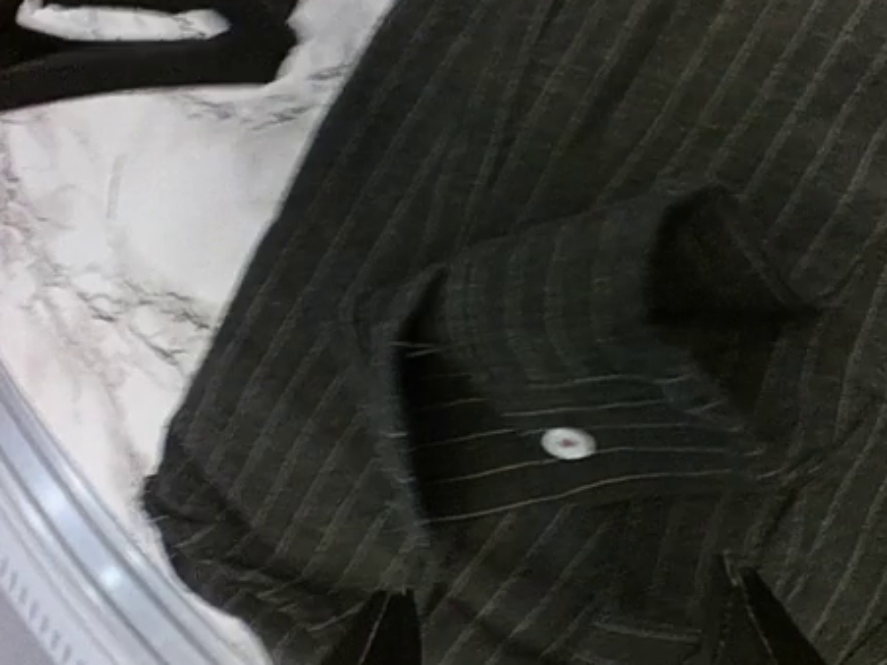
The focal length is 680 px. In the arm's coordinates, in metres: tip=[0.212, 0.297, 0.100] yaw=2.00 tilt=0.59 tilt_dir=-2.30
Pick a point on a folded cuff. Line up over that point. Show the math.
Folded cuff: pixel (575, 403)
Spot straight below the gripper: (626, 496)
Gap right in the picture ≈ -0.008 m
Gap up in the picture ≈ 0.028 m
Picture right, in the arm's axes = (cos(yaw), sin(yaw)) = (cos(2.00), sin(2.00)) = (-0.416, 0.909)
Picture up, in the arm's axes = (-sin(yaw), cos(yaw)) = (-0.909, -0.416)
Move = gap right · picture right + gap up · picture up = -0.008 · (-0.416, 0.909) + 0.028 · (-0.909, -0.416) = (-0.022, -0.019) m
New position = tip + move = (0.212, 0.297) + (-0.022, -0.019) = (0.190, 0.278) m
Length of the move = √((-0.022)² + (-0.019)²) = 0.029 m
Already lined up (within 0.02 m)? 0.029 ≥ 0.02, so no
